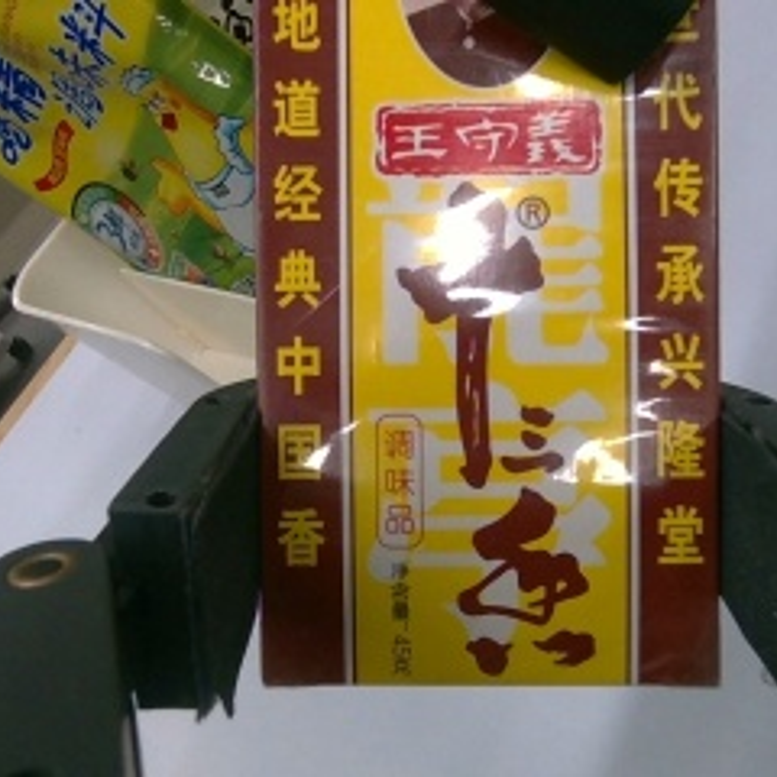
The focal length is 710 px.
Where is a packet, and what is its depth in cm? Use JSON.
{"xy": [487, 299], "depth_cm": 8.1}
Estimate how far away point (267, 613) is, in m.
0.082
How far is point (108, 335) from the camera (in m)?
0.238
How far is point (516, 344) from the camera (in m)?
0.080
